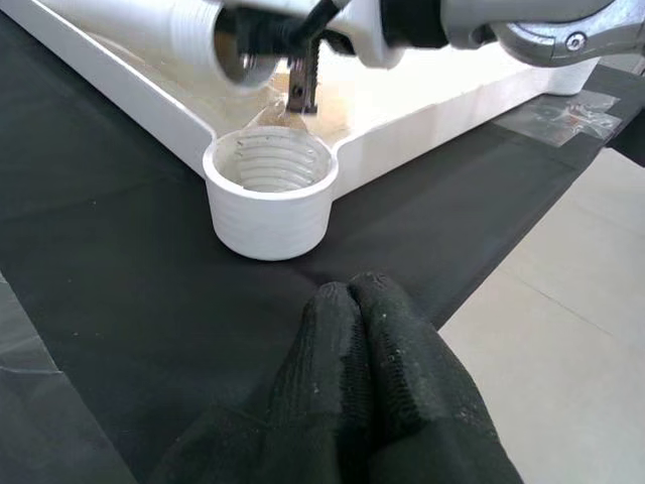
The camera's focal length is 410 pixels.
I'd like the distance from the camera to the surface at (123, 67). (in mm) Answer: Relative to the camera, the surface at (123, 67) sits at a depth of 226 millimeters.
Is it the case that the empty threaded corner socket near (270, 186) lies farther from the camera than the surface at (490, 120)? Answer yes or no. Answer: no
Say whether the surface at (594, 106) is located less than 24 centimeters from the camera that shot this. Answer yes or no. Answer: no
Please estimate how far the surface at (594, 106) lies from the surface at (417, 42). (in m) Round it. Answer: The actual distance between the surface at (594, 106) and the surface at (417, 42) is close to 0.39 meters.
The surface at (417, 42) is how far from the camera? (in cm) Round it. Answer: The distance between the lens and the surface at (417, 42) is 16 centimeters.
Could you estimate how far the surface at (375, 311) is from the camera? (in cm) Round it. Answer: Relative to the camera, the surface at (375, 311) sits at a depth of 7 centimeters.
